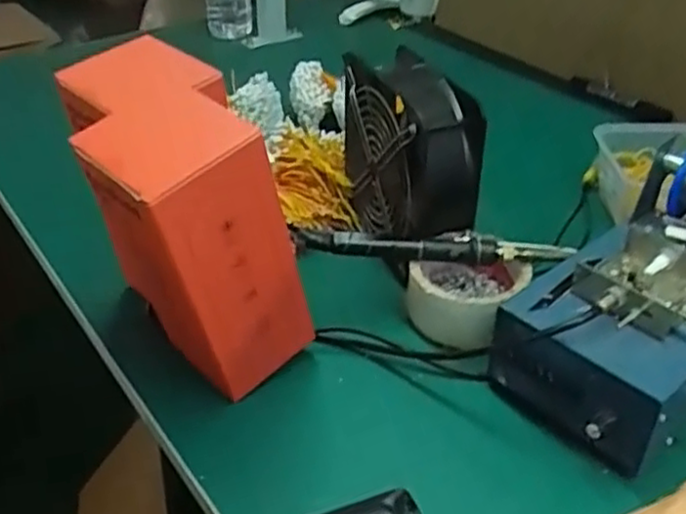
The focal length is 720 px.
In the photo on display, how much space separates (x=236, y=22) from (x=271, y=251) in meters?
0.72

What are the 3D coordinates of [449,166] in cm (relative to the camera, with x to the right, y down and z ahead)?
(7.8, -6.6, 52.7)

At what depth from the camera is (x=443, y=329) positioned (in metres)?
0.52

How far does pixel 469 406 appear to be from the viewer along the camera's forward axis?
49.0 cm

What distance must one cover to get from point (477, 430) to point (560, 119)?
42.5 cm

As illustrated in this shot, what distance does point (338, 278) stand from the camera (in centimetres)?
59.2

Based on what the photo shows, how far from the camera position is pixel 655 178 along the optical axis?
1.677ft

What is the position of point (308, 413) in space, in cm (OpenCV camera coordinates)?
(-2.4, 10.9, 49.9)

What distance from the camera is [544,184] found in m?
0.73

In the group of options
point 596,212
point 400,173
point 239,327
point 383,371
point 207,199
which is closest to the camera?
point 207,199

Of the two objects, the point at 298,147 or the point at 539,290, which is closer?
the point at 539,290

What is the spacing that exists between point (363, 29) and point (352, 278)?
0.63 metres

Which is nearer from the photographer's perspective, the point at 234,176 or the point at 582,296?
the point at 234,176

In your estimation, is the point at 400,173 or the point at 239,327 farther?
the point at 400,173

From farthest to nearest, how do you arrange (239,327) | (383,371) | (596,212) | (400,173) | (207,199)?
1. (596,212)
2. (400,173)
3. (383,371)
4. (239,327)
5. (207,199)

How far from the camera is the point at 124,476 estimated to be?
3.250ft

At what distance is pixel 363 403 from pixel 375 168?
196mm

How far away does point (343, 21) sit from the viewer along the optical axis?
1086mm

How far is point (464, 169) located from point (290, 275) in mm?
163

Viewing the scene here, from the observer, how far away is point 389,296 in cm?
57.7

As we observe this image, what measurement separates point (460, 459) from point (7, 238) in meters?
1.00

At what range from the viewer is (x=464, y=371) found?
0.51 m

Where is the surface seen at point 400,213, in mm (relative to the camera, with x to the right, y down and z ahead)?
(45, -34, 569)
